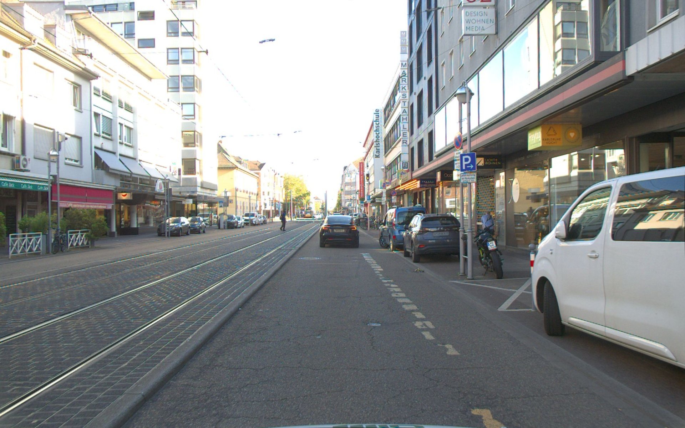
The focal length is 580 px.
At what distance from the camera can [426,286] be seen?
41.1 ft

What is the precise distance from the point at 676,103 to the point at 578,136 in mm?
3187

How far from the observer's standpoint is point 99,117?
1638 inches

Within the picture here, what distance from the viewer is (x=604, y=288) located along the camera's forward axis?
6018mm

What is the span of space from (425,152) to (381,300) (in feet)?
101

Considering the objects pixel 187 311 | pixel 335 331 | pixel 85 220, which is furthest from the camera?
pixel 85 220

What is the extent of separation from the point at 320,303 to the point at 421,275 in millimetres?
5714

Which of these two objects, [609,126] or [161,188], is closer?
[609,126]

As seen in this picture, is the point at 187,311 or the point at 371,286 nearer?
the point at 187,311

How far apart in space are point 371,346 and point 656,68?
6.43 metres

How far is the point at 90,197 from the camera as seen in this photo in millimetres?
35067

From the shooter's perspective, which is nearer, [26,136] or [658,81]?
[658,81]

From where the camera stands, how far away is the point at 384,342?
713 cm

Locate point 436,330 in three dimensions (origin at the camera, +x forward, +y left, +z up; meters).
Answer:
(7.82, -1.19, -1.55)

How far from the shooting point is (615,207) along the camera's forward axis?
5.93 m

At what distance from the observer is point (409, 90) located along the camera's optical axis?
50208mm

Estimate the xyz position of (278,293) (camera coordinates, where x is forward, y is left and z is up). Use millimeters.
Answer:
(11413, 1389, -1563)

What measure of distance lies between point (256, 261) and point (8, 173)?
15.0 metres

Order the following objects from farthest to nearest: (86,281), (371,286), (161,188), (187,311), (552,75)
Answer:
(161,188)
(552,75)
(86,281)
(371,286)
(187,311)

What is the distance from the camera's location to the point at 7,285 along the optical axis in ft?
41.8

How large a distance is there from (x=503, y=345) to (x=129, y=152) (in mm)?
45159

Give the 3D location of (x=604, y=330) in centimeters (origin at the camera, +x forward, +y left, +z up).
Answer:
(601, -268, -120)

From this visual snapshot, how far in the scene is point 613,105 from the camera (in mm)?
11844
